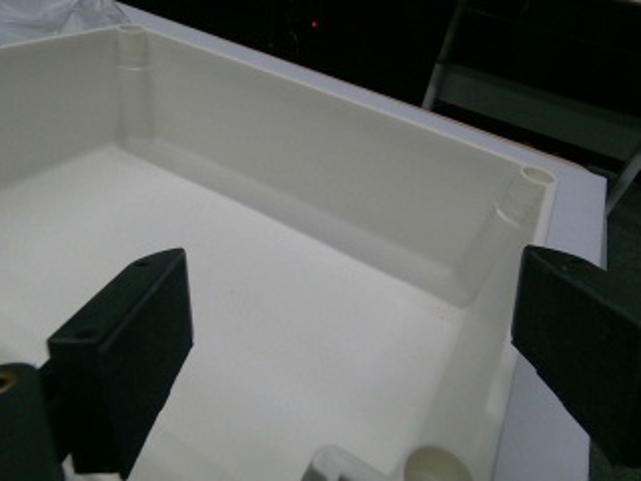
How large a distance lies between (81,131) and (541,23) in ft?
5.412

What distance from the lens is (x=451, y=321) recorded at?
240 mm

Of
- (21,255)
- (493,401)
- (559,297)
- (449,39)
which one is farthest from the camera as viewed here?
(449,39)

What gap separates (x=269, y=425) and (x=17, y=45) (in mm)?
245

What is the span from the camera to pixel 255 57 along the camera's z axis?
524 mm

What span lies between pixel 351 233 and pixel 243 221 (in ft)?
0.230

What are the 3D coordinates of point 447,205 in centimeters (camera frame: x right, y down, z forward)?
(7.3, -2.0, 25.1)

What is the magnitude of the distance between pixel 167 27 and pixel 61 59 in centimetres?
33.3

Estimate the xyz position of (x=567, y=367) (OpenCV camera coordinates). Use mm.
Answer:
(45, 23, 80)

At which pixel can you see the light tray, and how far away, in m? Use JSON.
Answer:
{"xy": [313, 141], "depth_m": 0.276}

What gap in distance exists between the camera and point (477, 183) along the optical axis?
23.7cm

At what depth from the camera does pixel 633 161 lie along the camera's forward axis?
1.568 meters

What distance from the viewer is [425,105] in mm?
1754

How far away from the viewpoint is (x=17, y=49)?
0.784 feet

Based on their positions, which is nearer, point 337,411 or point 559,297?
point 559,297

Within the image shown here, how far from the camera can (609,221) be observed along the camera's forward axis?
1.767 meters

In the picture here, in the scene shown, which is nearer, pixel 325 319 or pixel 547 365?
pixel 547 365

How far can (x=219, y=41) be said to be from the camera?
21.68 inches
